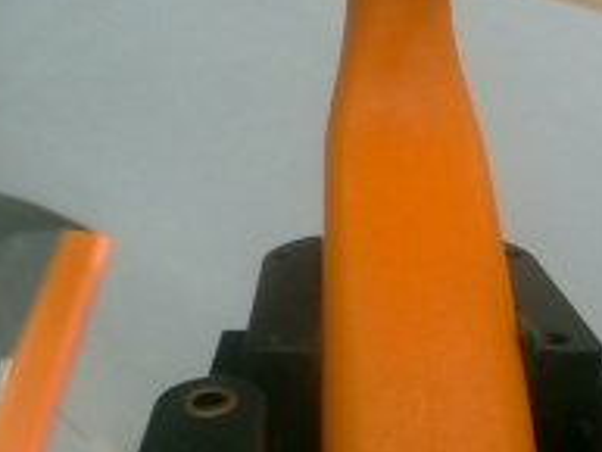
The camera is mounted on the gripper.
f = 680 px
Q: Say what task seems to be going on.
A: Gripping or moving a handle-like object
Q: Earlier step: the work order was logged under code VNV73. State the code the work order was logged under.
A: VNV73
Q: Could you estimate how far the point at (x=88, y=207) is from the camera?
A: The point at (x=88, y=207) sits about 11.0in away.
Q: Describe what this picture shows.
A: A smooth orange handle-like object sits between the black parts of a gripper over a pale grey surface, with another orange-edged item partly visible at the left.
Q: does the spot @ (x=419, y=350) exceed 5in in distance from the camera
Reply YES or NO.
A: NO
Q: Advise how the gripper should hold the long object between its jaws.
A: Firmly, keeping it steady
